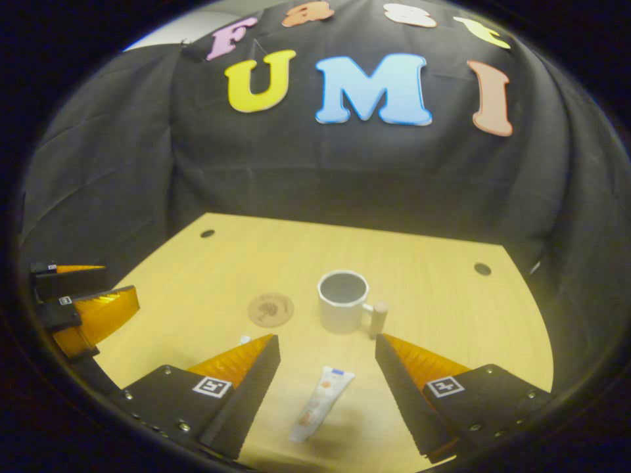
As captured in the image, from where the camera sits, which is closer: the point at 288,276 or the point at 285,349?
the point at 285,349

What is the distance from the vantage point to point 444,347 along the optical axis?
268 mm

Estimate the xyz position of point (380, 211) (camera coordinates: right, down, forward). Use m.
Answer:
(0.205, -0.093, 0.666)

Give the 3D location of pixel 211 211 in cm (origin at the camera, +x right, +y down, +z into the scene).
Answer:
(-51.4, -14.9, 98.0)

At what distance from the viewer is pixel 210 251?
0.544 m

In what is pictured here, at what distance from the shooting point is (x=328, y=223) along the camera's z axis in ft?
2.495

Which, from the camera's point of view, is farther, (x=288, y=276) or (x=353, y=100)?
(x=353, y=100)

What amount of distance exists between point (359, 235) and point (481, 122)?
56.0cm

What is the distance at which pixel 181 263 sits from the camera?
49.1 centimetres

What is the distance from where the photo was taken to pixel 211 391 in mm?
56

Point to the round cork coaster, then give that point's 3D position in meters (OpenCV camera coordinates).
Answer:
(270,309), at (-0.081, 0.144, 0.358)

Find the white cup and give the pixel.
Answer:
(343, 302)

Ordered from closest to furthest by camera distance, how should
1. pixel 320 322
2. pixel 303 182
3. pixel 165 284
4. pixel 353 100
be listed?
pixel 320 322, pixel 165 284, pixel 353 100, pixel 303 182

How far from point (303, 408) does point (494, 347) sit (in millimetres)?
355

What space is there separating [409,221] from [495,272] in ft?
1.066

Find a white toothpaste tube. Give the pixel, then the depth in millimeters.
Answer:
(322, 403), 192 millimeters

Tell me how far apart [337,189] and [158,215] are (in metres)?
0.977

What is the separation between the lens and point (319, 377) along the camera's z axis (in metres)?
0.237

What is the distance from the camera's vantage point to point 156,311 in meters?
0.337

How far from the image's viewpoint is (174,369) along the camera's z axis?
0.212 feet
